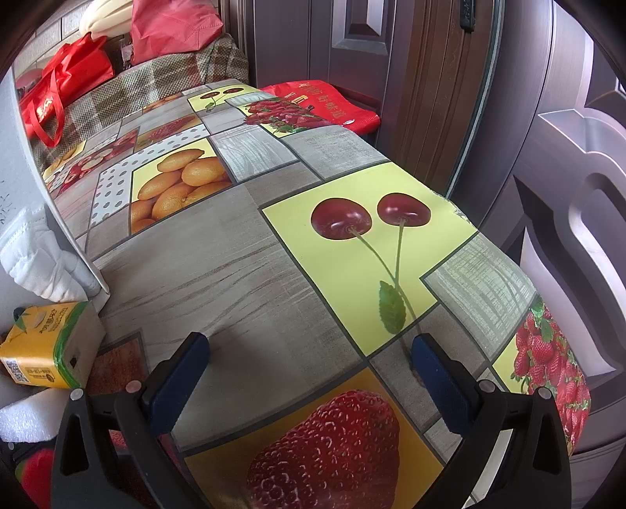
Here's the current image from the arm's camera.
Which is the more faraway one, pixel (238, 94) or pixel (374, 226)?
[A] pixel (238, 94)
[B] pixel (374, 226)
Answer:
A
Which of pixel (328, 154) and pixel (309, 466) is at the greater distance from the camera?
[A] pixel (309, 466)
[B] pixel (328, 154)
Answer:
B
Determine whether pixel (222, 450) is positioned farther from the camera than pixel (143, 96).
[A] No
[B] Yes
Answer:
A
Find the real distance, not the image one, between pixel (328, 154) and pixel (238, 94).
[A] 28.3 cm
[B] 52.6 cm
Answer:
A
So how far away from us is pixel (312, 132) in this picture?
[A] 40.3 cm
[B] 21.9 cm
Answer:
B
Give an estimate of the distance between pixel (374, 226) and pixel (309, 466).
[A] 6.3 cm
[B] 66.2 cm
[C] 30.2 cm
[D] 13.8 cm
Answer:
D
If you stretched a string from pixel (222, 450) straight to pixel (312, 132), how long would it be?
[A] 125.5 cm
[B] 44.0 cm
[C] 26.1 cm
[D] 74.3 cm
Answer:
C
